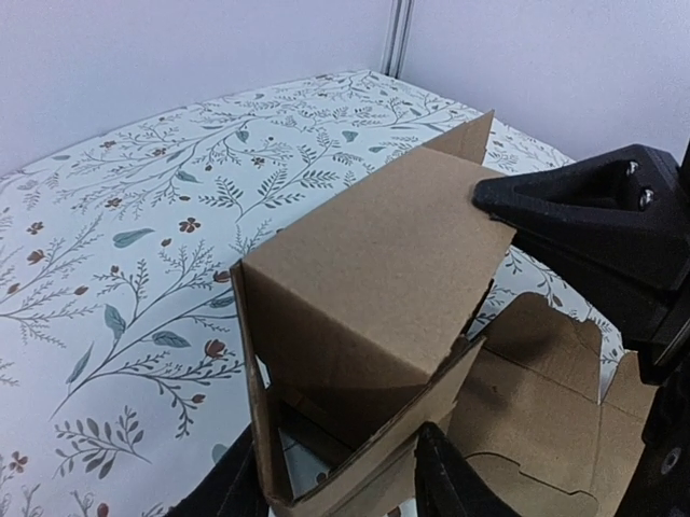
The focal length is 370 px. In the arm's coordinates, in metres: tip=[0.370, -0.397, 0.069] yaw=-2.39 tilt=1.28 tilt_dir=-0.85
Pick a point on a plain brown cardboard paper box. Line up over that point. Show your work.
Plain brown cardboard paper box: at (358, 301)
Where the gripper would land: (323, 489)
Offset right in the image ≈ -0.001 m
Offset up in the image ≈ 0.024 m
Image right, in the arm's axes = (cos(yaw), sin(yaw)) = (cos(-2.39), sin(-2.39)) = (-0.731, -0.683)
Image up, in the arm's axes = (-sin(yaw), cos(yaw)) = (0.683, -0.731)
Move = offset right × image right + offset up × image up = -0.001 × (-0.731, -0.683) + 0.024 × (0.683, -0.731) = (0.017, -0.017) m
New position = tip + move = (0.370, -0.397) + (0.017, -0.017) = (0.387, -0.414) m
Length of the move = √(0.017² + (-0.017)²) = 0.024 m
Already lined up (within 0.02 m)? 0.024 ≥ 0.02, so no
